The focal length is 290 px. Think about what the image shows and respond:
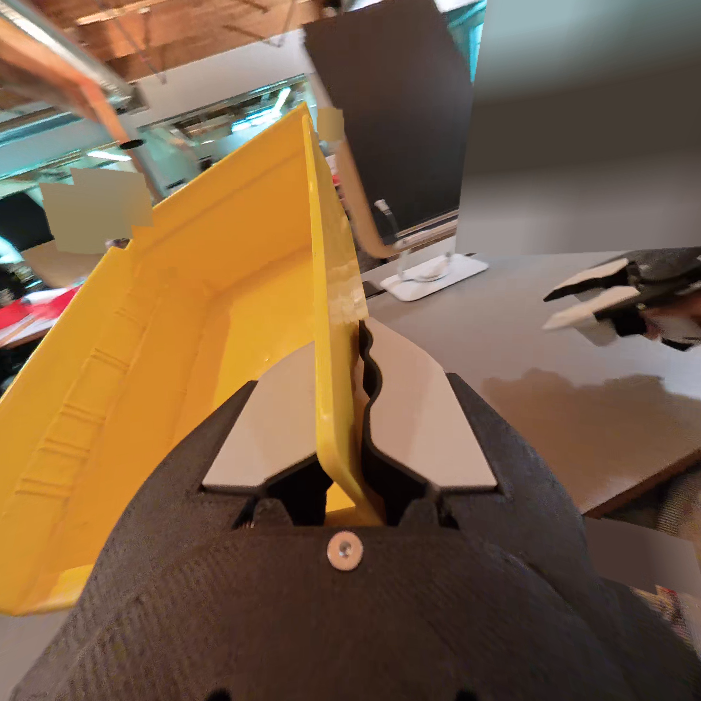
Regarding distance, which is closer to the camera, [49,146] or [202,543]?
[202,543]

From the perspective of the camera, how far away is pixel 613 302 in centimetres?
30.9

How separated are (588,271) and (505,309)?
0.182 metres

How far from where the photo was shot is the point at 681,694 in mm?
175

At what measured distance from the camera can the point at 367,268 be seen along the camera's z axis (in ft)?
9.691

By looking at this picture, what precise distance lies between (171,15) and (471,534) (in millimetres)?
7044

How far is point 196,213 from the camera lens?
0.922 feet

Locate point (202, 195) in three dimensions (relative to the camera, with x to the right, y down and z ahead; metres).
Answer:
(-0.137, -0.143, 0.271)

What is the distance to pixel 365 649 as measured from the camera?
0.131 feet

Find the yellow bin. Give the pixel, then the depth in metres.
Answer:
(197, 341), 0.299 metres

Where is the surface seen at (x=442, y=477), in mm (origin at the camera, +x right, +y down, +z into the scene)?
(20, 28, 65)

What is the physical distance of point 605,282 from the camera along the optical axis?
35.3 cm

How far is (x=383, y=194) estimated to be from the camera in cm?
57.9

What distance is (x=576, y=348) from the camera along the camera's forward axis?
429mm

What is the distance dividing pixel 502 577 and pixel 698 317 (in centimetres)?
40.6

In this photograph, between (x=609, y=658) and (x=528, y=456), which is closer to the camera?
(x=609, y=658)

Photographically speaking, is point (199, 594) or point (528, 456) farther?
point (528, 456)
